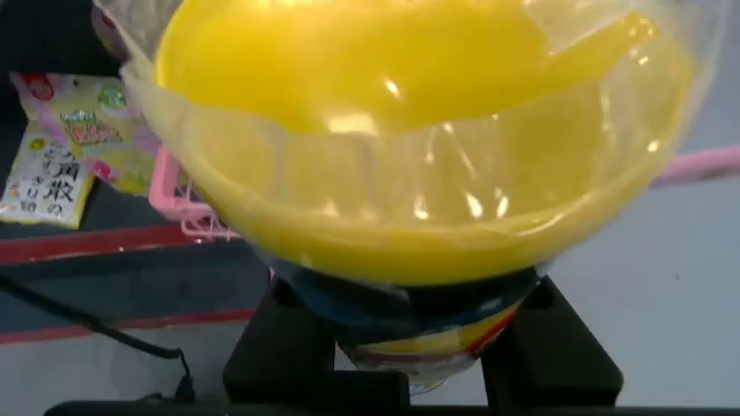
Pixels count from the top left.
**Question:** depth from camera for the spot at pixel (608,334)
**Answer:** 109.7 centimeters.

**Question:** depth from camera for the spot at pixel (158,387)
**Answer:** 94.0 centimeters.

**Question:** depth from camera for the spot at pixel (86,184)
**Answer:** 61.8 centimeters.

**Question:** depth from camera for the spot at pixel (717,322)
**Answer:** 111.8 centimeters.

**Question:** depth from camera for the spot at pixel (124,118)
**Answer:** 49.6 centimeters.

**Question:** depth from camera for the spot at pixel (626,332)
**Answer:** 110.2 centimeters.

**Question:** At what distance from the camera does the spot at pixel (138,349) appear?
**Answer:** 95.3 centimeters.

